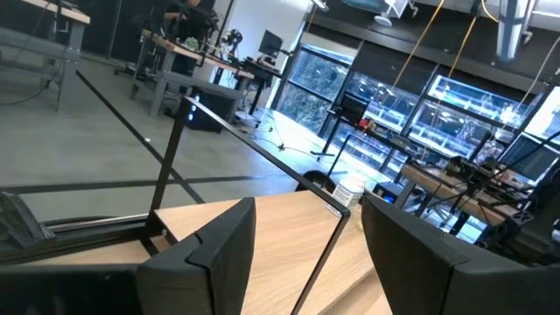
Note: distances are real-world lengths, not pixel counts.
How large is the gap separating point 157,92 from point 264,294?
10.658 ft

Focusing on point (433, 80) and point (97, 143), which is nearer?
point (97, 143)

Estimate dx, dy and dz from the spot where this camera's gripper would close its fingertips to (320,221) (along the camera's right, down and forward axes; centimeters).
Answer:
(5.3, 8.4, 36.8)

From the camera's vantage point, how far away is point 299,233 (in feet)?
1.360

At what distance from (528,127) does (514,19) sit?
123.8 centimetres

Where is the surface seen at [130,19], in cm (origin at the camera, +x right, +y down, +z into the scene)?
(-184.8, -170.9, 340.9)

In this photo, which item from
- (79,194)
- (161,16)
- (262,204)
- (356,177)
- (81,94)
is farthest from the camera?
(161,16)

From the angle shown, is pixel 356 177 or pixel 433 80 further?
pixel 433 80

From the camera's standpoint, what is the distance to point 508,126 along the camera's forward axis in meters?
3.424

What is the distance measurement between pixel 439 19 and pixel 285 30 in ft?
7.042

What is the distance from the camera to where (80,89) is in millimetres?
3008

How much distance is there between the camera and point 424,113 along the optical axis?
12.592ft

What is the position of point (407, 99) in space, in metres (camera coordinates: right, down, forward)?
(1.732, -0.850, 3.930)

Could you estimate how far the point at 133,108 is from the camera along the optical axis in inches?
123.10

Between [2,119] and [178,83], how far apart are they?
154.8 cm

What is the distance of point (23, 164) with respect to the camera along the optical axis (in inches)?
63.82

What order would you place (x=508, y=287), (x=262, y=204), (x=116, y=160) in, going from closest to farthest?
(x=508, y=287), (x=262, y=204), (x=116, y=160)

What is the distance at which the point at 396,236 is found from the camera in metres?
0.079

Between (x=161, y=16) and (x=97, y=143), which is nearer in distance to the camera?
(x=97, y=143)

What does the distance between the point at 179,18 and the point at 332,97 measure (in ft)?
7.863

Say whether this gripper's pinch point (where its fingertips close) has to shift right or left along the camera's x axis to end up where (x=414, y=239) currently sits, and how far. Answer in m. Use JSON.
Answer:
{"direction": "right", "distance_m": 0.023}

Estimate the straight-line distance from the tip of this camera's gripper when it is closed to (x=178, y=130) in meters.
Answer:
0.238

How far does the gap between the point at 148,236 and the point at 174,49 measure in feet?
9.181

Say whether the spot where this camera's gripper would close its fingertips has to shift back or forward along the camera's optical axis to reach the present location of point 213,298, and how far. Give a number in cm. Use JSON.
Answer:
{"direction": "back", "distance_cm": 4.8}

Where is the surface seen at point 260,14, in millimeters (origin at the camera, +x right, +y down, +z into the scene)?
(-320, -2066, 3992)

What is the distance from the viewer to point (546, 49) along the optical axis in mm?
3270

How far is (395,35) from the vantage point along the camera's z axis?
13.081ft
